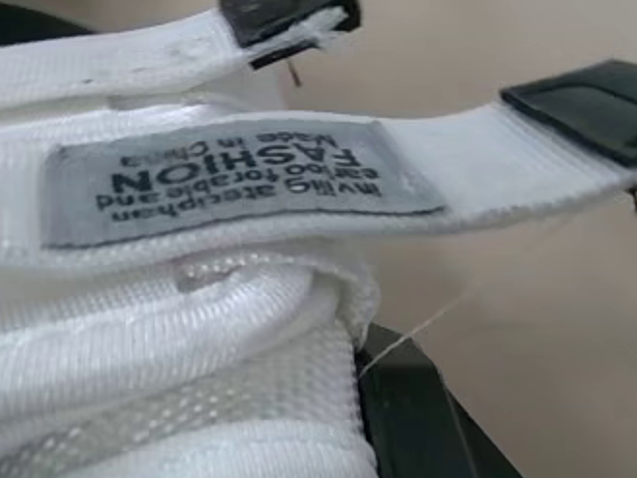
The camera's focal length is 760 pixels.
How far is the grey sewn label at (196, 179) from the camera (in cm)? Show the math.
Actual span ≈ 3.6 cm
Edge pixels: (41, 195), (403, 159)
Span in pixels = sqrt((403 - 41)^2 + (195 - 159)^2) = 364 px
Depth = focal length * actual span / span in pixels = 760 * 3.6 / 364 = 7.5 cm
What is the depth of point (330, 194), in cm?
7.0
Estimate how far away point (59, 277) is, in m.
0.064
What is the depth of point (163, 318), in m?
0.063
